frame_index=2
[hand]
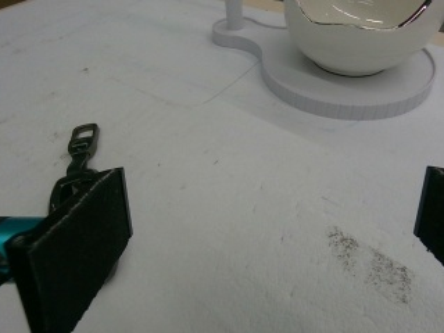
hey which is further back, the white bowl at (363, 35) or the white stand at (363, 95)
Of the pair the white bowl at (363, 35) and the white stand at (363, 95), the one farther out is the white stand.
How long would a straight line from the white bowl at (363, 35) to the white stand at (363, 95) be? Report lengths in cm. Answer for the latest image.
From the white bowl at (363, 35) to the white stand at (363, 95) it is 5.4 centimeters.
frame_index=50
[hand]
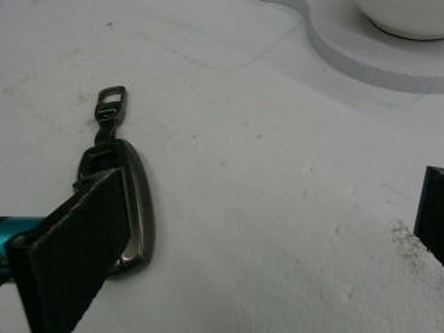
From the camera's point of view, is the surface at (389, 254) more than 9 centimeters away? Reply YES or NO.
YES.
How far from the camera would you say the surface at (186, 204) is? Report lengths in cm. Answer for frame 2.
From the lens, the surface at (186, 204) is about 20.8 centimeters away.
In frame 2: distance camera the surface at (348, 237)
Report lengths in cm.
From the lens, the surface at (348, 237) is about 17.9 centimeters away.
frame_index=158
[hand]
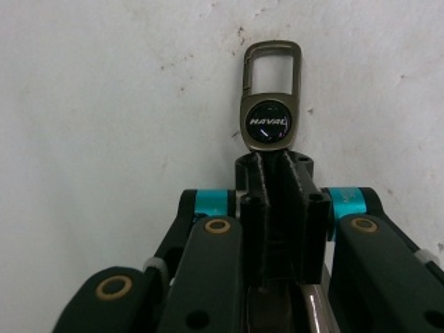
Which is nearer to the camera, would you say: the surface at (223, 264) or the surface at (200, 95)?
Between the surface at (200, 95) and the surface at (223, 264), the nearer to the camera turns out to be the surface at (223, 264).
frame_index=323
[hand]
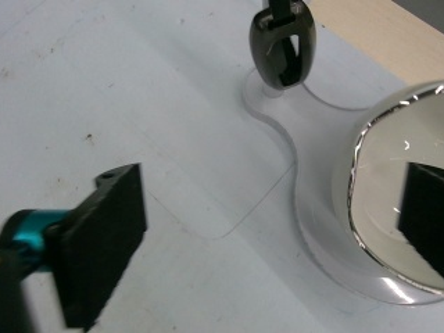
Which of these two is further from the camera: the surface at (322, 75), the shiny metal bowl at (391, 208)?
Between the surface at (322, 75) and the shiny metal bowl at (391, 208), the one lying at greater depth is the surface at (322, 75).
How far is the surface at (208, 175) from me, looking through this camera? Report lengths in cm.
The distance from the camera to the surface at (208, 175) is 27.8 centimeters.
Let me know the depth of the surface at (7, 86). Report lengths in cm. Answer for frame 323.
The depth of the surface at (7, 86) is 32.7 centimeters.
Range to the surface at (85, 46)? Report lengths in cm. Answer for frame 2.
The surface at (85, 46) appears at a camera distance of 39.1 centimeters.
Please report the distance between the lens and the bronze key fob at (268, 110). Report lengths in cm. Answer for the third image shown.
The photo places the bronze key fob at (268, 110) at a depth of 9.1 centimeters.
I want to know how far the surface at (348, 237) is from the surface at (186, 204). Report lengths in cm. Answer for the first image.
Taking depth into account, the surface at (348, 237) and the surface at (186, 204) are 10.7 centimeters apart.
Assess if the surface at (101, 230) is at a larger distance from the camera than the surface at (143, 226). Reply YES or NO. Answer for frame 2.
NO.
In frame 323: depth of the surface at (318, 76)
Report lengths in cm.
By my estimate, the surface at (318, 76) is 28.2 centimeters from the camera.
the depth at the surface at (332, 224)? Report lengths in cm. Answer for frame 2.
The camera's distance to the surface at (332, 224) comes out to 18.6 centimeters.
